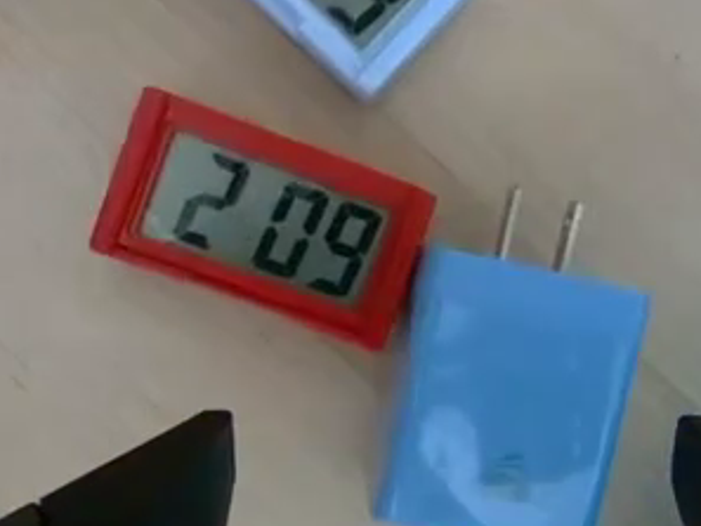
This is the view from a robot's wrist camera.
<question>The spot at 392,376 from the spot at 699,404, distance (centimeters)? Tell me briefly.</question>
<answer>The distance from the spot at 392,376 to the spot at 699,404 is 7.2 centimeters.</answer>
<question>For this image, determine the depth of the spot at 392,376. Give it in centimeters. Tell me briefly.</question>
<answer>The estimated depth of the spot at 392,376 from the camera is 17.0 centimeters.</answer>
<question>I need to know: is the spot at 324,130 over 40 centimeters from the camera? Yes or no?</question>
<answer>No.</answer>
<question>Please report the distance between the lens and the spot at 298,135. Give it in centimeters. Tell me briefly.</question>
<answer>Along the camera's viewing axis, the spot at 298,135 is 17.1 centimeters out.</answer>
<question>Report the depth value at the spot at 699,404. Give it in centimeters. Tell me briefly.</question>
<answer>Relative to the camera, the spot at 699,404 sits at a depth of 17.3 centimeters.</answer>
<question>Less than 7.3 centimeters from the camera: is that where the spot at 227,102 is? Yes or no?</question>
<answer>No.</answer>
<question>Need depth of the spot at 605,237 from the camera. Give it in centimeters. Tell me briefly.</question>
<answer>In camera coordinates, the spot at 605,237 has a depth of 17.3 centimeters.</answer>
